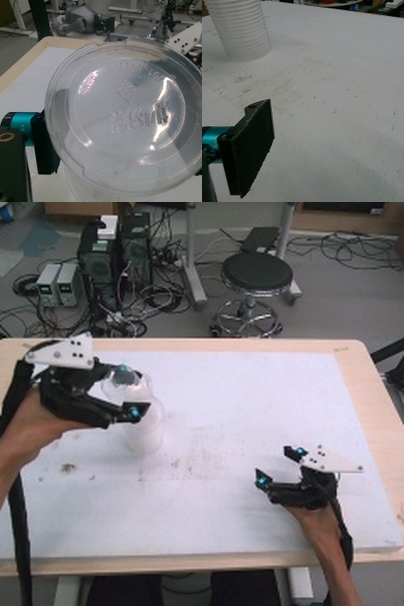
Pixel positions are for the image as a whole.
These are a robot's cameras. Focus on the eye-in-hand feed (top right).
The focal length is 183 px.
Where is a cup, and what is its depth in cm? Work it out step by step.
Location: (240, 29)
Opposite edges: (218, 32), (264, 21)
Size in pixels = √((264 − 218)² + (32 − 21)²) = 47 px
True size ≈ 6.6 cm
Distance = focal length × true size / size in pixels = 183 × 6.6 / 47 = 25.7 cm
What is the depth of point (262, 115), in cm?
8.7
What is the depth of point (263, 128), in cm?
8.8
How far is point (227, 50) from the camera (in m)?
0.270
